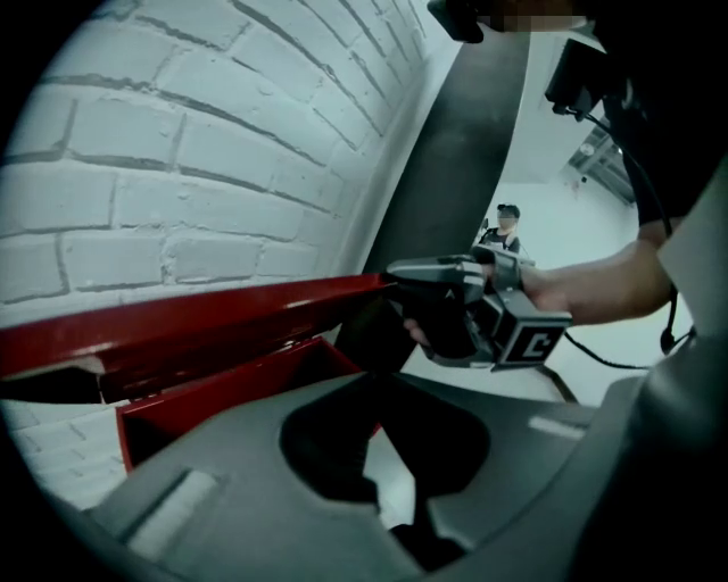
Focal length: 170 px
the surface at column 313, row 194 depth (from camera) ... 0.244 m
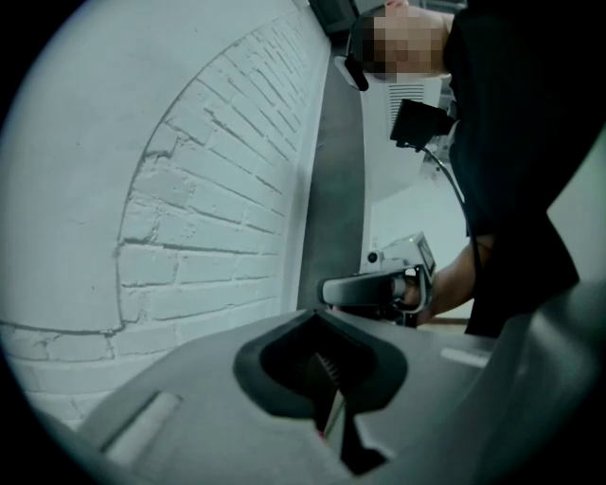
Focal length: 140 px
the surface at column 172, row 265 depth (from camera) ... 0.180 m
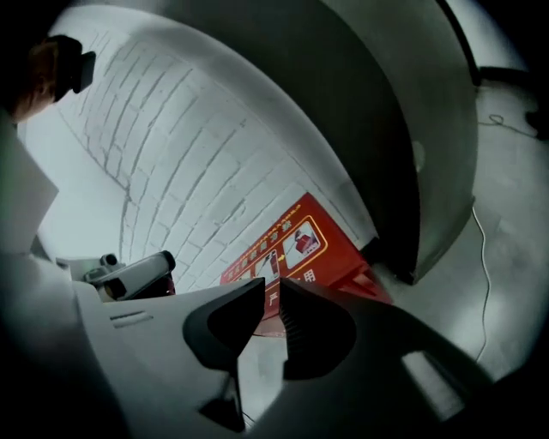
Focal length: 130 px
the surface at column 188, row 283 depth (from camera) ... 0.501 m
